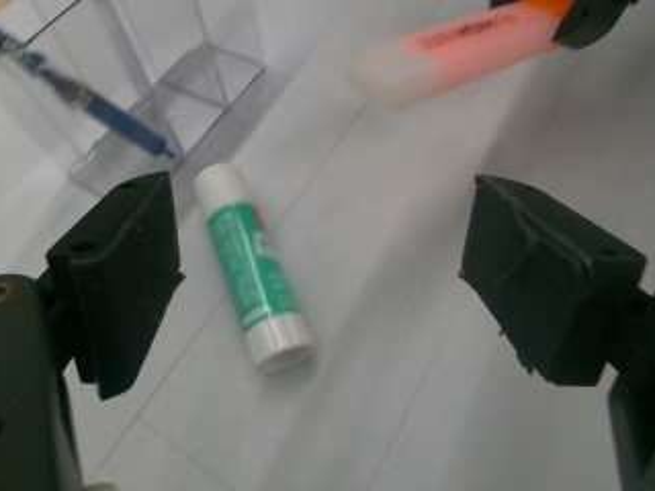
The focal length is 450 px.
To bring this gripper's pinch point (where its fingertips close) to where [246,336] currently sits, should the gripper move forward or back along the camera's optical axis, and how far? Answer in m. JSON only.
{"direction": "forward", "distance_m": 0.067}

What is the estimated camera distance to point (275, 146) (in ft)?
0.80

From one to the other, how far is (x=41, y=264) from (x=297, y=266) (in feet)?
0.43

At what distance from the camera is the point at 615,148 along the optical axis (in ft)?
0.77

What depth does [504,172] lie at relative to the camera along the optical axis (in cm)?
22.9

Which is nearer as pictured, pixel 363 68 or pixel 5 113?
pixel 363 68

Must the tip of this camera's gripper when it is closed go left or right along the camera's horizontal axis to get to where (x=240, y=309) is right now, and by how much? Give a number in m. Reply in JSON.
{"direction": "left", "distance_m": 0.032}

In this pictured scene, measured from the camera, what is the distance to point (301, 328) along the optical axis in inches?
6.84

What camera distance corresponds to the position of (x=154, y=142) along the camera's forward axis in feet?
0.73

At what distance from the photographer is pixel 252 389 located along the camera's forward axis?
0.600 ft

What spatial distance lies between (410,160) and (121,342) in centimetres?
18.7

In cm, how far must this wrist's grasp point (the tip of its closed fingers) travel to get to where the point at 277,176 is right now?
13.3

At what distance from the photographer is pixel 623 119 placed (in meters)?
0.24

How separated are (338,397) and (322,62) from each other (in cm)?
19.9

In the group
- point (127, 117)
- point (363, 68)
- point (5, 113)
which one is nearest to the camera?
point (363, 68)

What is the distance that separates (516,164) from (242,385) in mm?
171

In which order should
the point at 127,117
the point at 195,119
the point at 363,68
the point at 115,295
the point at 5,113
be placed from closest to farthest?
the point at 115,295
the point at 363,68
the point at 127,117
the point at 195,119
the point at 5,113

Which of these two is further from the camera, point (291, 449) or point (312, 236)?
point (312, 236)

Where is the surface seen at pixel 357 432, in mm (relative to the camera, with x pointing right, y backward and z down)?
(11, -174, 73)

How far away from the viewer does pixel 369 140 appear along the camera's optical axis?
24.3 cm

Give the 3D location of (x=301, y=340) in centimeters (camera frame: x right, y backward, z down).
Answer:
(-1.0, -17.0, 3.6)

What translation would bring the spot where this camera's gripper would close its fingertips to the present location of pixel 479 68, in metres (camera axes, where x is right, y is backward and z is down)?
(0.055, -0.047, -0.055)

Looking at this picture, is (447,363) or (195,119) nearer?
(447,363)

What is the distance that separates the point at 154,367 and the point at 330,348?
0.08 m

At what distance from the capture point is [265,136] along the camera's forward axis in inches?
9.78

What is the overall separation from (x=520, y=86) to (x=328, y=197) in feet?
0.42

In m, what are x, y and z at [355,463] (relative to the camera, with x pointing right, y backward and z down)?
(0.010, -0.168, 0.082)
